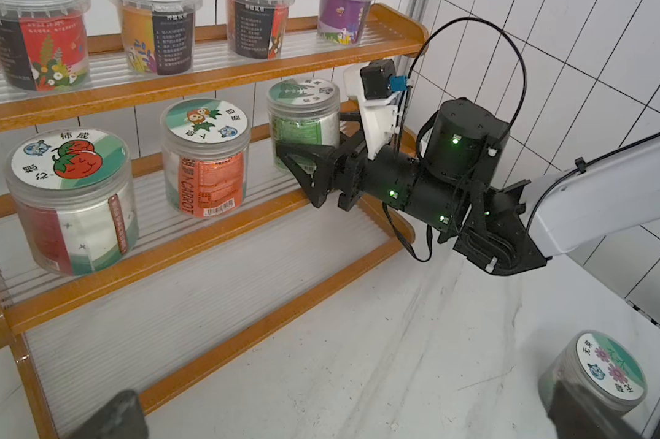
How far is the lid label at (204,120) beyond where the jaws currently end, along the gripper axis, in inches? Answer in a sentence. Looking down the gripper's axis, the fingertips are behind the lid label at (204,120) by 12.0 inches.
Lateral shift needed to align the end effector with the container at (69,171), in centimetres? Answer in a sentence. The sideways correction needed to align the end effector with the container at (69,171) is 20.4 centimetres to the left.
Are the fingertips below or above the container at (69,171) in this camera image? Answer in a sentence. The fingertips appear below the container at (69,171) in the camera image.
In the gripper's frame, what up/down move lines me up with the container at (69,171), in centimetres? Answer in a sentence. In the tool frame, the vertical correction needed to align with the container at (69,171) is 5.3 centimetres down.
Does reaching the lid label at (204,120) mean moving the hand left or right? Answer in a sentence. Relative to the end effector, the lid label at (204,120) falls on the left.
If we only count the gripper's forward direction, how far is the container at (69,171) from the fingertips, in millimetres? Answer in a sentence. The remaining forward travel before the fingers are even with the container at (69,171) is 213 millimetres.
